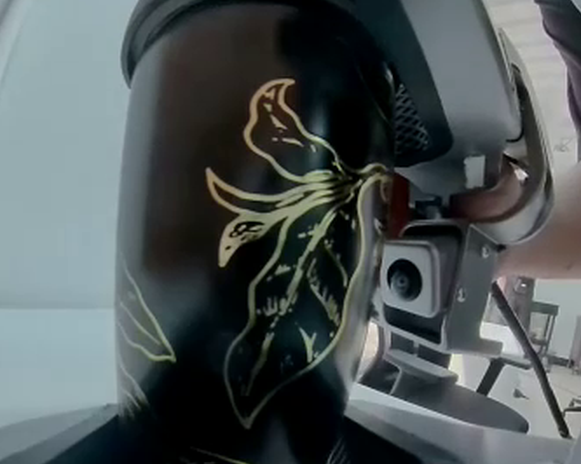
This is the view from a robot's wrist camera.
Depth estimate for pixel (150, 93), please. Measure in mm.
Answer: 63mm
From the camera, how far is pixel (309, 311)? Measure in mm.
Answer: 64mm
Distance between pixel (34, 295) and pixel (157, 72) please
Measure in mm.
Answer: 490mm
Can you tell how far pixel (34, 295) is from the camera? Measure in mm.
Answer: 306mm
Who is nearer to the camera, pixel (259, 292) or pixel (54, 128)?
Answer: pixel (259, 292)
